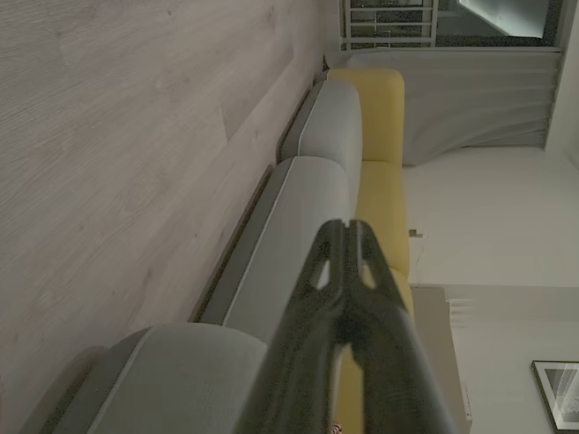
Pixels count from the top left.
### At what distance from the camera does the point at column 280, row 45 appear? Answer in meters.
Close to 2.134 m.

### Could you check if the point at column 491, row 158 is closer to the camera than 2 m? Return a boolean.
false

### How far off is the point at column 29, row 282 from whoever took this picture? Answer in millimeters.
I'd estimate 692 mm.

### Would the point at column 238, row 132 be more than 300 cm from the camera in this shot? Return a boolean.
false

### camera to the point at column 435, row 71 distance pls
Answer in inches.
Approximately 142.5 in.

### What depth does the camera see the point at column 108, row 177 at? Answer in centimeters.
Roughly 86.3 cm.

